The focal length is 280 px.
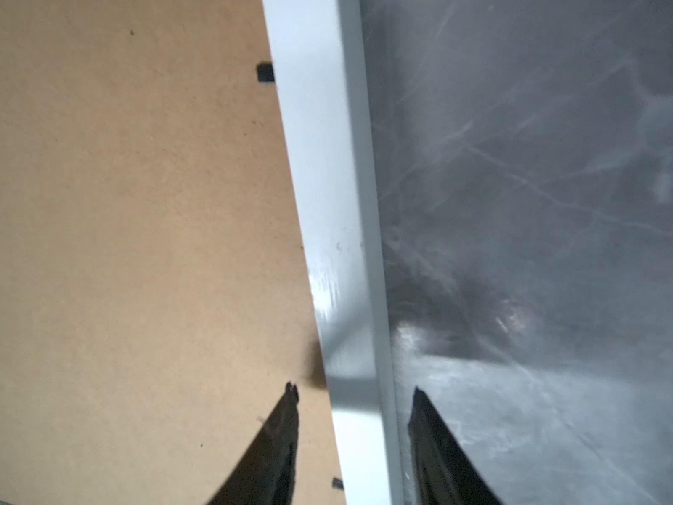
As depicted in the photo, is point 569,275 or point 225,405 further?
point 225,405

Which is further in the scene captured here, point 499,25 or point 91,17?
point 91,17

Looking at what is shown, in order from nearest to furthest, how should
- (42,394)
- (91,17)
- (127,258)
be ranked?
(91,17) → (127,258) → (42,394)

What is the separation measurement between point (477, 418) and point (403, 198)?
8.8 centimetres

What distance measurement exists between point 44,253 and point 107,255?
35mm

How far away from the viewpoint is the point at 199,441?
0.481 feet

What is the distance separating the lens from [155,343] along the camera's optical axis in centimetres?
13.1

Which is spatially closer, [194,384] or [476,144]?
[476,144]

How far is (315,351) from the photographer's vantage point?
4.66 inches

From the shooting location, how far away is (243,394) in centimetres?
13.1

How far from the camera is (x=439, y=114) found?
0.082 meters

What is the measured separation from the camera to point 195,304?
0.119 m

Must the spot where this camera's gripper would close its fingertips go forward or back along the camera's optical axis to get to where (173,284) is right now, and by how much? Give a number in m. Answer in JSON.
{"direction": "forward", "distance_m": 0.023}

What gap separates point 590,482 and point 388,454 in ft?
0.265

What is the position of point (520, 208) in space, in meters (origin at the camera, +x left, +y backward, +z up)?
(-0.056, -0.083, 0.013)

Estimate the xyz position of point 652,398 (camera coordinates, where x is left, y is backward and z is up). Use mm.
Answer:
(-105, -88, -45)

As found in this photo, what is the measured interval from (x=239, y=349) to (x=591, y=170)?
0.448ft

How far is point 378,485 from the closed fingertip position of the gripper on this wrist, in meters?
0.035

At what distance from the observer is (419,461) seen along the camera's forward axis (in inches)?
3.15

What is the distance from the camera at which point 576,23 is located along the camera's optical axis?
6.6cm

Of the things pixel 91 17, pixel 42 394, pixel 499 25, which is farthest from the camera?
pixel 42 394

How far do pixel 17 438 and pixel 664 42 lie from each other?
0.349 meters

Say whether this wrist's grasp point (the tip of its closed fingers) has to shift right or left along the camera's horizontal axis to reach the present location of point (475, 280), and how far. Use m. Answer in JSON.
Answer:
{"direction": "right", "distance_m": 0.043}

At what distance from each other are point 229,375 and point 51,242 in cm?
9.3

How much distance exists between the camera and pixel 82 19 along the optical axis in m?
0.094

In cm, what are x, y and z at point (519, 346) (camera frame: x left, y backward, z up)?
(-6.5, -9.7, -3.1)

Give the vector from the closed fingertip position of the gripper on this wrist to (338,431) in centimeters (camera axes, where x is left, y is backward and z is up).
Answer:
(0.4, -0.4, -1.0)
